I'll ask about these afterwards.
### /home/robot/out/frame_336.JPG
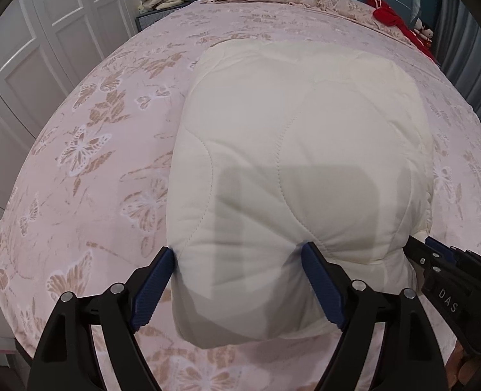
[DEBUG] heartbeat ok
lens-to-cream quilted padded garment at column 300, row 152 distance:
108 millimeters
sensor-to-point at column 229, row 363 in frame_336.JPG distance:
125 millimeters
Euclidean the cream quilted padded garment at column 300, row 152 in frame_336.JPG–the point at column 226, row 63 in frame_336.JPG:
116 millimeters
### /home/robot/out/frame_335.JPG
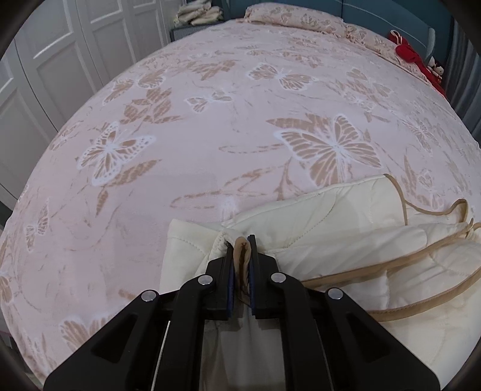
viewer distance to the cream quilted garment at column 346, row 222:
138 millimeters
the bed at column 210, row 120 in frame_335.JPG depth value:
207 millimeters
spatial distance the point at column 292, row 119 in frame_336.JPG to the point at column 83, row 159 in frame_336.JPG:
291 millimeters
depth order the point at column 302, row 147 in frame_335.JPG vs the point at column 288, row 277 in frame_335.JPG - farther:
the point at column 302, row 147 in frame_335.JPG
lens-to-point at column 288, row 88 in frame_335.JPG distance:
255 millimeters
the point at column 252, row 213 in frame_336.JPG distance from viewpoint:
107 millimeters
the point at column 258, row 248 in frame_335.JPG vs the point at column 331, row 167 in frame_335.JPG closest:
the point at column 258, row 248 in frame_335.JPG
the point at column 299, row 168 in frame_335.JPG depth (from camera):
171 millimeters
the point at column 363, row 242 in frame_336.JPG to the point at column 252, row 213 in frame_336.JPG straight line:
73 millimeters
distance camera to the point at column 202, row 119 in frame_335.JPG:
209 millimeters
